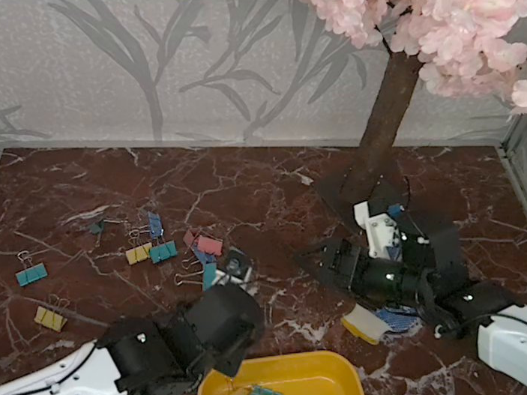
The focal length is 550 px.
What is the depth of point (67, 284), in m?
1.01
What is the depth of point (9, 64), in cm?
111.1
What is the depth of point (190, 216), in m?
1.12
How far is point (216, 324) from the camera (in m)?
0.55
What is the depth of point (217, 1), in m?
1.02
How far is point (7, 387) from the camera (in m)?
0.47
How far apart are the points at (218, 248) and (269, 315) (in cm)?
16.2
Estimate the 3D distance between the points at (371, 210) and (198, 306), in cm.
32.2
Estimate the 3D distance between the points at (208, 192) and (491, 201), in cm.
58.4
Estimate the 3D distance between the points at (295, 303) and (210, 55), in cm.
51.0
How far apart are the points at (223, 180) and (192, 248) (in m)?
0.20
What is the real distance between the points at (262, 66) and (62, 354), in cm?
66.3
